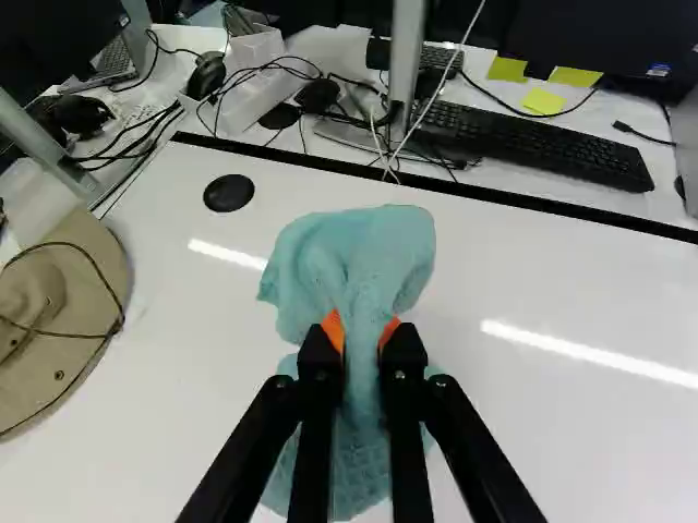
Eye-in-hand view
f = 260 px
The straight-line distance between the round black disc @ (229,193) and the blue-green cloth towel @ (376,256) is 42.2cm.
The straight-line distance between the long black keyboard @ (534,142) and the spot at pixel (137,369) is 72.8cm.
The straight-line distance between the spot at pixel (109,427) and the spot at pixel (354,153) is 54.7cm.
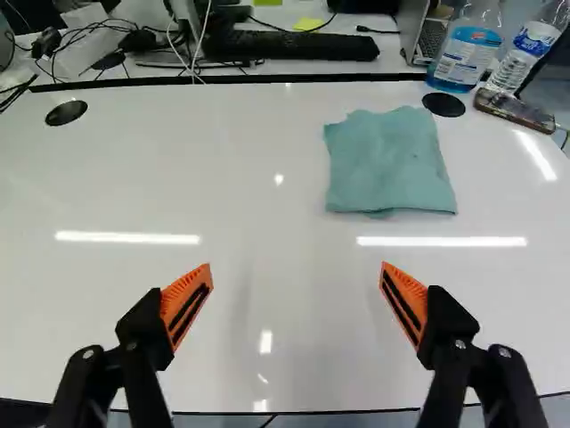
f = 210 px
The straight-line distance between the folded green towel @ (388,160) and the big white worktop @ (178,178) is 34.5cm.
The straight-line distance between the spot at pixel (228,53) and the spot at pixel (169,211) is 46.3cm.
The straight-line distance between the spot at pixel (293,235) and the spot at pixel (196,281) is 16.3cm.
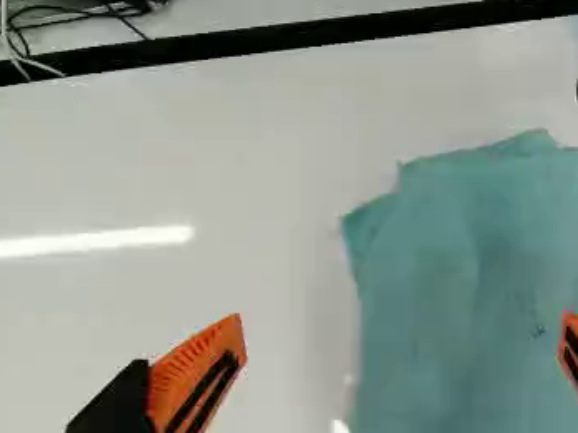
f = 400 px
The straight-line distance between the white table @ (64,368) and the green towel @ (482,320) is 31.7cm.
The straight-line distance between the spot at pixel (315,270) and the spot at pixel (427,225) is 9.6cm.
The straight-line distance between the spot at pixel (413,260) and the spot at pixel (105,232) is 25.9cm.
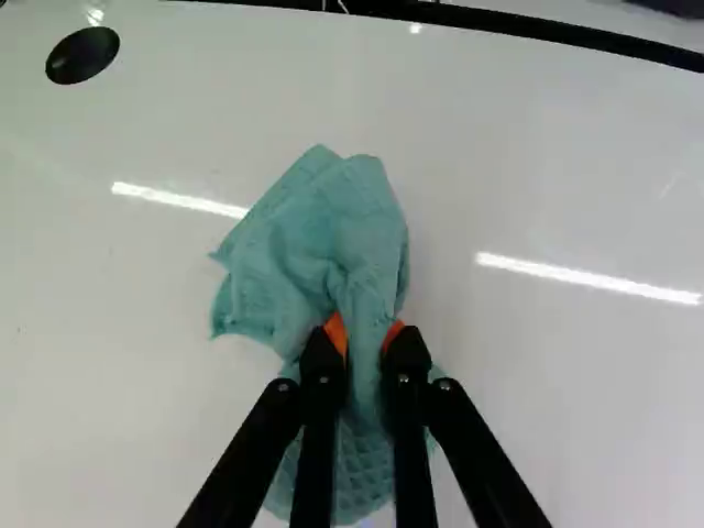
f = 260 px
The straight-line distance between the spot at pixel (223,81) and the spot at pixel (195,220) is 15.7cm.
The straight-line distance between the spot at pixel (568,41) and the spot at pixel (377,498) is 46.4cm.
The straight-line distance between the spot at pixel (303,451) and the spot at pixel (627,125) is 38.7cm.
